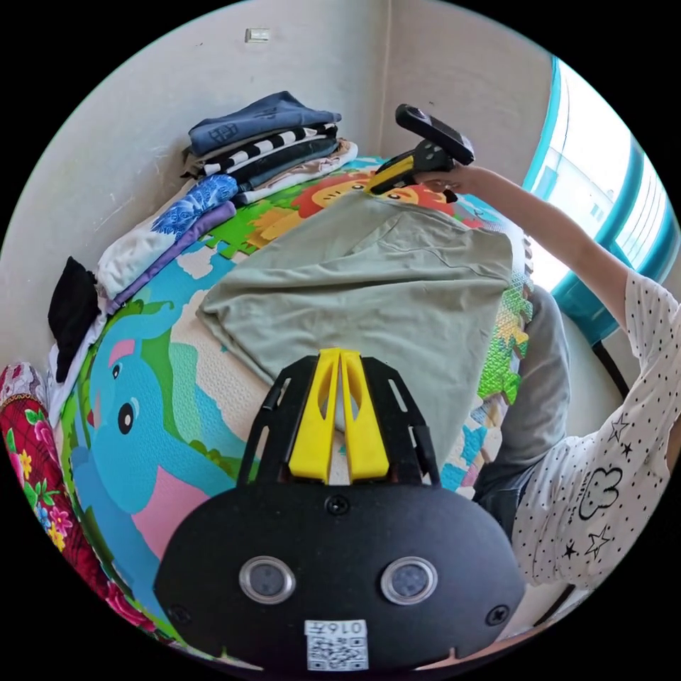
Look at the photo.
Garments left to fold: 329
How far apart are the point at (444, 287) and the point at (221, 349) in real space, point to point? Round it.
Answer:
The 3D distance between the point at (444, 287) and the point at (221, 349) comes to 15 inches.
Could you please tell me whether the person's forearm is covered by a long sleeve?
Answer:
No, it is bare.
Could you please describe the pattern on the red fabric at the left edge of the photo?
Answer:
It has a colourful floral pattern.
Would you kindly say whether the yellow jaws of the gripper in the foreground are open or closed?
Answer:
The yellow jaws are closed together.
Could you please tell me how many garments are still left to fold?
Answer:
329 garments
The point at (174, 380) to the point at (369, 284), how far? Round it.
Answer:
Measured point to point, the point at (174, 380) and the point at (369, 284) are 15 inches apart.
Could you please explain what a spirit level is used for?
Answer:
A spirit level is used to check whether a surface is perfectly horizontal or vertical.
